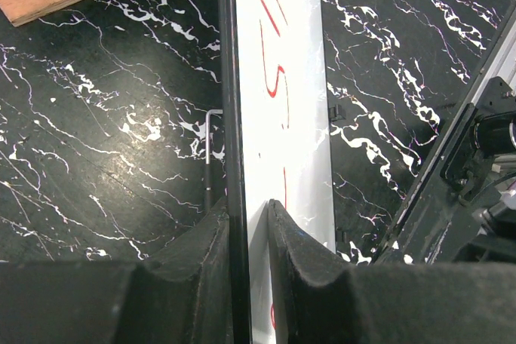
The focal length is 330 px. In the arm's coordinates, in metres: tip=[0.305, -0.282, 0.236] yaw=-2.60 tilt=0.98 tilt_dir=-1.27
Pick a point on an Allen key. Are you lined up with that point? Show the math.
Allen key: pixel (207, 159)
Spot straight below the gripper: (187, 193)
Error right in the image ≈ 0.021 m
Error up in the image ≈ 0.037 m
Image right, in the arm's axes = (cos(yaw), sin(yaw)) = (cos(-2.60), sin(-2.60)) = (-0.857, -0.516)
Image up, in the arm's axes = (-sin(yaw), cos(yaw)) = (0.516, -0.857)
Move = error right · image right + error up · image up = 0.021 · (-0.857, -0.516) + 0.037 · (0.516, -0.857) = (0.001, -0.043) m
Target = tip + move = (0.305, -0.282) + (0.001, -0.043) = (0.306, -0.325) m
Distance to move = √(0.001² + (-0.043)²) = 0.043 m
Lined up (within 0.02 m)? 0.043 ≥ 0.02, so no
